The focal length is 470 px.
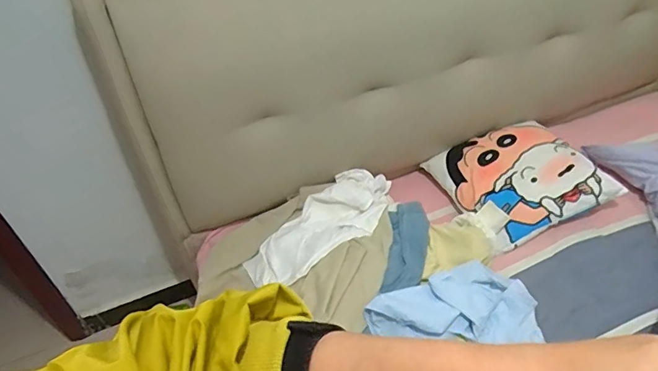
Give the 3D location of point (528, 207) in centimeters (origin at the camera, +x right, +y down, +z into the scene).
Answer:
(51.4, 5.7, 120.5)

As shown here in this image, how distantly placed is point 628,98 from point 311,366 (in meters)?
1.812

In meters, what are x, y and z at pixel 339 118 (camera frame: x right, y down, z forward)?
(0.028, -0.181, 1.258)

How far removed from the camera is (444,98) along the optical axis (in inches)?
52.34

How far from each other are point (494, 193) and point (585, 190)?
226 millimetres

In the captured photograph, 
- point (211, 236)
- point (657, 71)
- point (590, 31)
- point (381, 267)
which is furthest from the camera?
point (657, 71)

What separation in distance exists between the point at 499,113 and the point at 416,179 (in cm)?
33.2

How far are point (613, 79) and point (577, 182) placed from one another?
0.588 m

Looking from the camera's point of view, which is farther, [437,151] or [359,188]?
[437,151]

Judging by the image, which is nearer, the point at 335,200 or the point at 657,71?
the point at 335,200

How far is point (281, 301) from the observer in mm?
314

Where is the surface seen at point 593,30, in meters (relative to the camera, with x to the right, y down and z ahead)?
(0.802, -0.471, 1.419)

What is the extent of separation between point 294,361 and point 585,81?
5.251 feet

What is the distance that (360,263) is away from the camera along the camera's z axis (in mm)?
1056

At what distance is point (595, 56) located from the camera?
148.4 centimetres

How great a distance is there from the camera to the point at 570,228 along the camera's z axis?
4.037ft

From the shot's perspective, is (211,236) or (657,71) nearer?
(211,236)

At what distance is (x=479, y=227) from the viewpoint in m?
1.190

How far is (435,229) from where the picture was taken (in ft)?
3.916

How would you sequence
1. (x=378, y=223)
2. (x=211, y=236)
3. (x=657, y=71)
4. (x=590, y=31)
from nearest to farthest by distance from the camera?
(x=378, y=223)
(x=211, y=236)
(x=590, y=31)
(x=657, y=71)

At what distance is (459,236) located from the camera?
117.7 centimetres

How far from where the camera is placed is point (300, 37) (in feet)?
3.741

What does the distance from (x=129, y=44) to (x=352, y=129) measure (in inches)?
22.86
